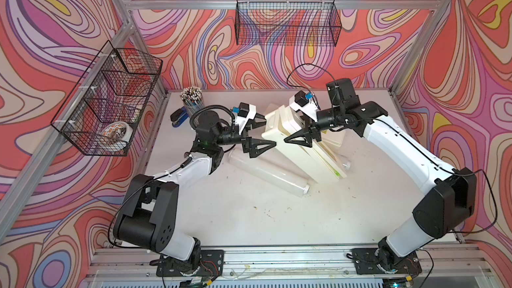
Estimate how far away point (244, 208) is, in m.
0.951
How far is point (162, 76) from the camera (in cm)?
119.3
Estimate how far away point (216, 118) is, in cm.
65.6
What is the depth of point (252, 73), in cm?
119.4
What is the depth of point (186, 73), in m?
1.187
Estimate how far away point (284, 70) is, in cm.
118.4
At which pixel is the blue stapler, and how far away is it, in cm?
(179, 115), 107.3 cm
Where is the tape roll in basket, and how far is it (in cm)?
(120, 130), 74.3 cm
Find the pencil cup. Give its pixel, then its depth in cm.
(191, 97), 95.0 cm
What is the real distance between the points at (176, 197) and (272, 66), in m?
0.826
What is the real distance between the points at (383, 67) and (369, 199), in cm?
64.2
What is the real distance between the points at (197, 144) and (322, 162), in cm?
39.0
